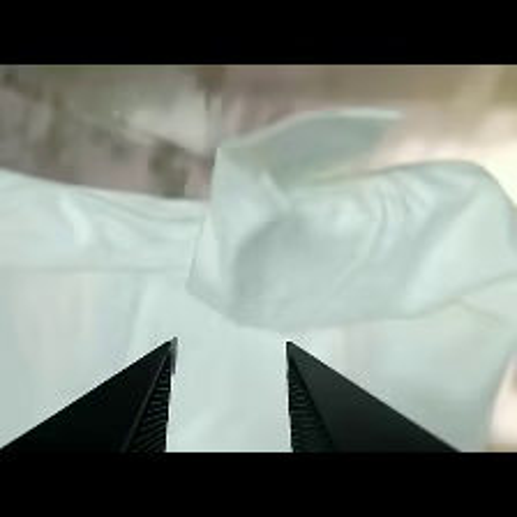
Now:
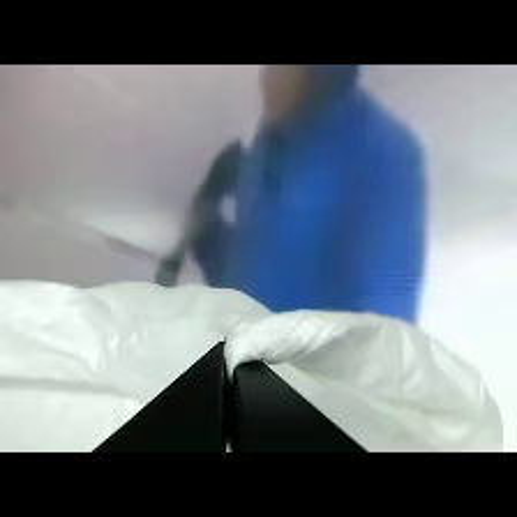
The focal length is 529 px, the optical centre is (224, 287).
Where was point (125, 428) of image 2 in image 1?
on the gripper
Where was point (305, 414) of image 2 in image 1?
on the gripper
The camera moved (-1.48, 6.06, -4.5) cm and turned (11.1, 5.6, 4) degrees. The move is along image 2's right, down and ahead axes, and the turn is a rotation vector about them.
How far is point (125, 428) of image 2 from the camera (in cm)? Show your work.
In image 1: it moves with the camera, so can't triangulate
Estimated depth ≈ 13.3 cm
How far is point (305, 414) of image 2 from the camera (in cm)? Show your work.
In image 1: it moves with the camera, so can't triangulate
Estimated depth ≈ 14.4 cm
